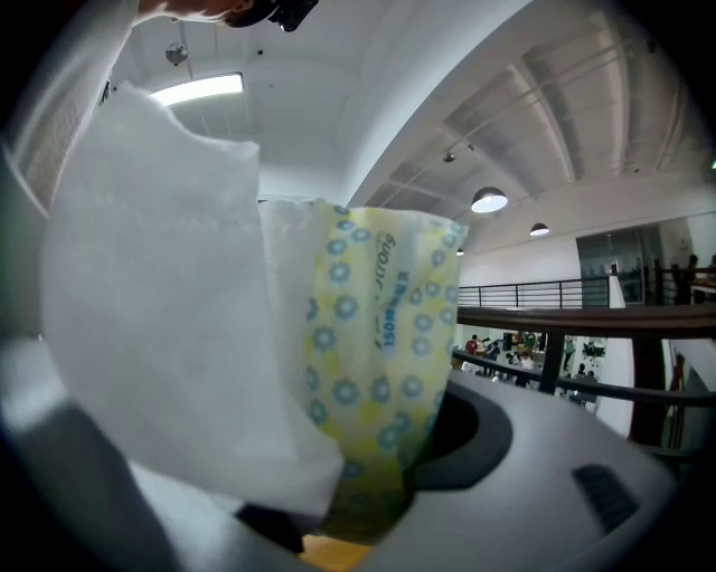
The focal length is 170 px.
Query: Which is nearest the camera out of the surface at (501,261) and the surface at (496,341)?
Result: surface at (501,261)
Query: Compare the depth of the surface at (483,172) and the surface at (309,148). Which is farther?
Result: surface at (483,172)
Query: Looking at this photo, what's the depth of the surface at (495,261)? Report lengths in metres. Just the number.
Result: 4.5
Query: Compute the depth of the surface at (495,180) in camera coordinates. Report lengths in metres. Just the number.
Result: 2.8
